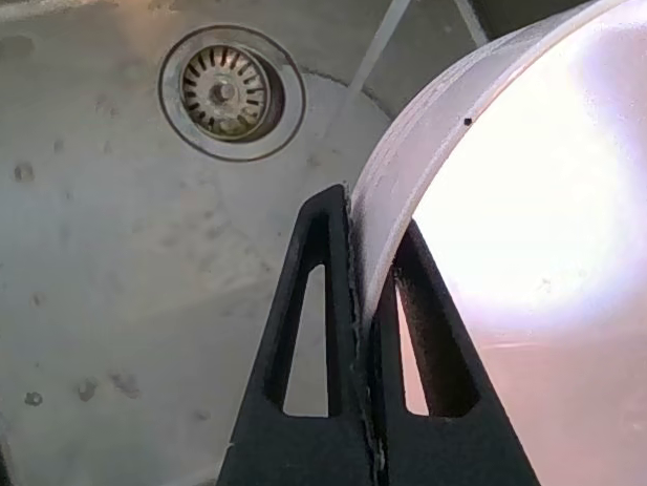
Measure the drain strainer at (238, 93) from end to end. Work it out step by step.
Real size ≈ 11.6 cm
Edges: (159, 93), (303, 93)
Size in pixels = 303 − 159 = 144 px
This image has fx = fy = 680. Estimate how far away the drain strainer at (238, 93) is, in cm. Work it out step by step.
Distance from the camera = focal length × real size / size in pixels = 680 × 11.6 / 144 = 54.8 cm
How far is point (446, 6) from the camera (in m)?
0.614
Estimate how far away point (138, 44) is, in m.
0.525
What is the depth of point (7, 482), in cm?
43.0
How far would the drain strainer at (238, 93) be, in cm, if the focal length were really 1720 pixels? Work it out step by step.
Distance from the camera = focal length × real size / size in pixels = 1720 × 11.6 / 144 = 138.6 cm
